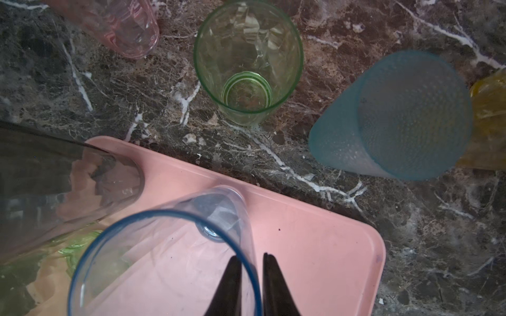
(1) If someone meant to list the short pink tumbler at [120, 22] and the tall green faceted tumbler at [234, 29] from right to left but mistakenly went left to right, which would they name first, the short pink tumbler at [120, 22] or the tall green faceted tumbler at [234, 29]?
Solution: the short pink tumbler
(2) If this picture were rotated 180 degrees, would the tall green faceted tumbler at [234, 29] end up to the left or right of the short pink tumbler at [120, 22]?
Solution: left
